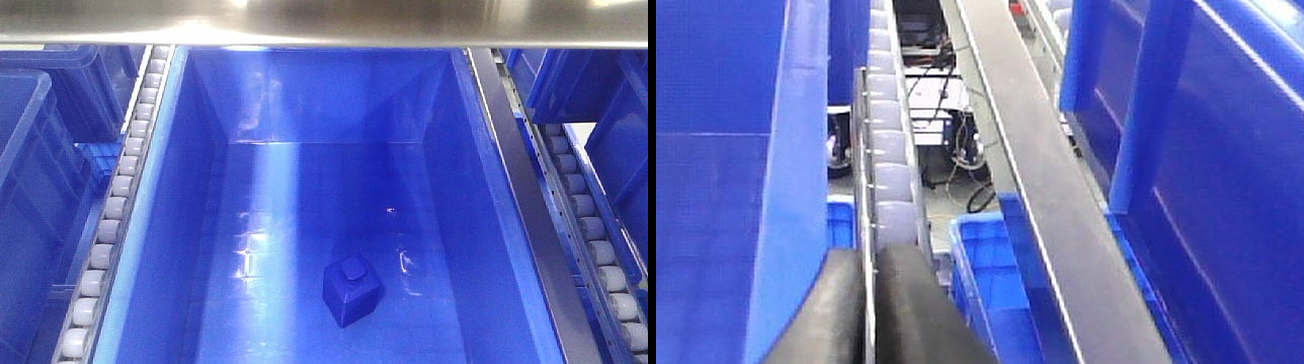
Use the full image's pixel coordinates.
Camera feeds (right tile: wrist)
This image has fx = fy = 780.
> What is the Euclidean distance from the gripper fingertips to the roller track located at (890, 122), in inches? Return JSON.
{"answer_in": 15.8}
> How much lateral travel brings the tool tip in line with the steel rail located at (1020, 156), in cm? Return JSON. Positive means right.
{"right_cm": 8.3}
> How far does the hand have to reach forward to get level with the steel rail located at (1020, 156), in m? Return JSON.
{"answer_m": 0.281}
